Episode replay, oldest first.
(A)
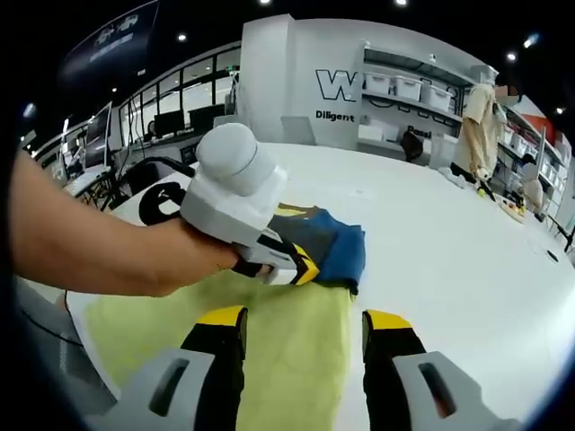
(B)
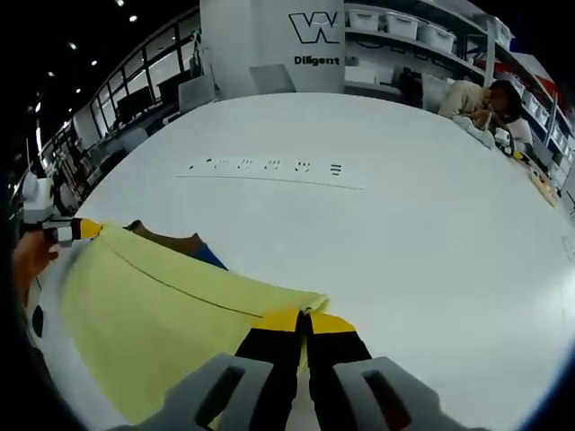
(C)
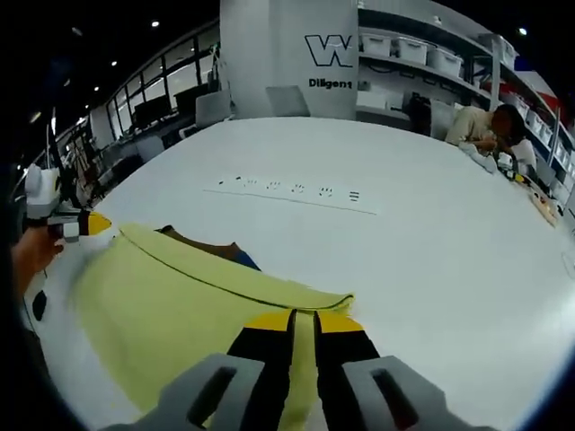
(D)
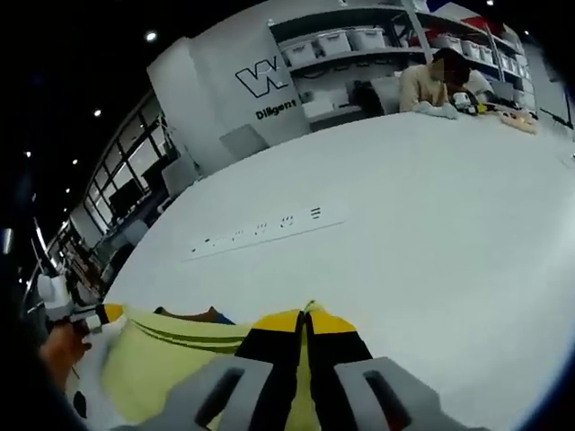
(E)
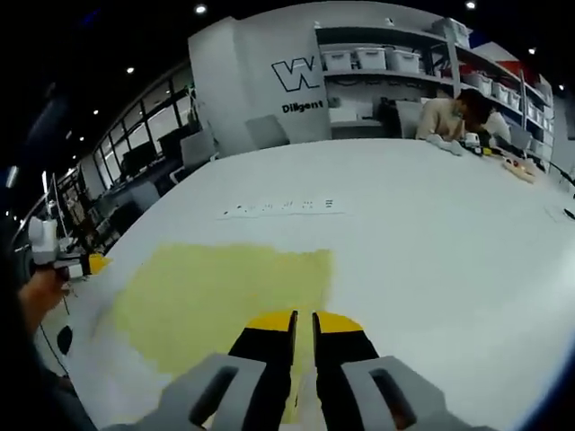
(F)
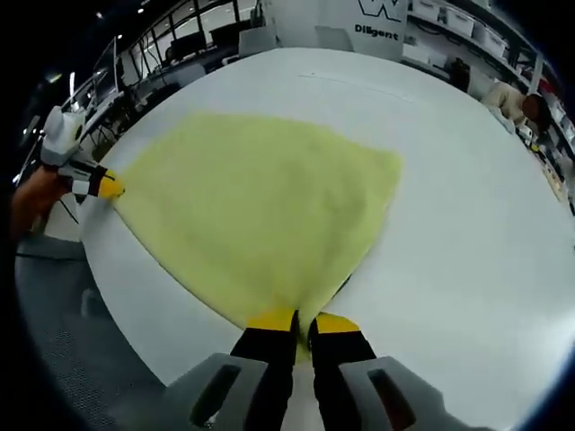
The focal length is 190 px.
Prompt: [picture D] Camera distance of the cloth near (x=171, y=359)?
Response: The cloth near (x=171, y=359) sits about 0.13 m away.

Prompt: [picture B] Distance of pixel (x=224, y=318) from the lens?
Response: I'd estimate 0.12 m.

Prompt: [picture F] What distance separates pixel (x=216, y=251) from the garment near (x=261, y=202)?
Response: ~0.06 m

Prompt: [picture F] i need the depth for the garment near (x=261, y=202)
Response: The garment near (x=261, y=202) sits about 0.16 m away.

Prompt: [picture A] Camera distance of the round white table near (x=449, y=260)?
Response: About 0.26 m.

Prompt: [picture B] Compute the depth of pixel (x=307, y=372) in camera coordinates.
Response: Close to 0.09 m.

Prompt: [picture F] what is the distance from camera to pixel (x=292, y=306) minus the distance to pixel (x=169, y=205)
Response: -0.05 m.

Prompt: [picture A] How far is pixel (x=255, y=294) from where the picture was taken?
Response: I'd estimate 0.22 m.

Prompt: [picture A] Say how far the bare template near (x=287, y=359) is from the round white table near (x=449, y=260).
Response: Roughly 0.31 m in a straight line.

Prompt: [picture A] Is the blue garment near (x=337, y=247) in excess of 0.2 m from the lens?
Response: yes

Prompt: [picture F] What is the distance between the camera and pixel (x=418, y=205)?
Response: Roughly 0.16 m from the viewpoint.

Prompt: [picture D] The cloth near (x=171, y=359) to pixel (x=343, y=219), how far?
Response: They're about 0.27 m apart.

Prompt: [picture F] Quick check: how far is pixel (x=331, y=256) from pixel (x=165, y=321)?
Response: roughly 0.15 m

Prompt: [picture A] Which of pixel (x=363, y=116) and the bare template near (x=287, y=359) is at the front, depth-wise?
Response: the bare template near (x=287, y=359)

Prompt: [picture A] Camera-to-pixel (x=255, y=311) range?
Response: It's 0.20 m away.

